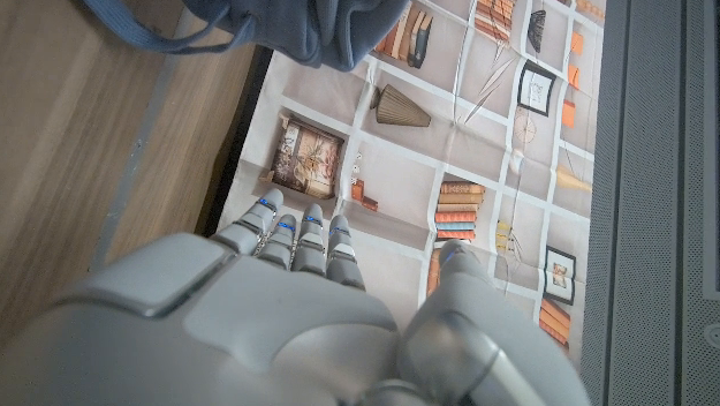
The straight-line distance between the spot at pixel (576,268) and the hoodie at (300,24) is 30.4 inches.
Straight-line distance, the spot at pixel (348,217) to the spot at pixel (61,112): 14.7 inches.
Of the two, the hoodie at (300,24) and the spot at pixel (348,217), the one nearest the camera is the hoodie at (300,24).
Of the spot at pixel (61,112) and the spot at pixel (576,268), the camera is closer to the spot at pixel (61,112).
Along the camera's viewing axis, the spot at pixel (412,102) is 21.8 inches out.
Relative to the camera, the spot at pixel (565,120) sits at a depth of 26.5 inches.
A straight line from the spot at pixel (412,102) to the spot at pixel (595,287) would be 50.6 inches long.
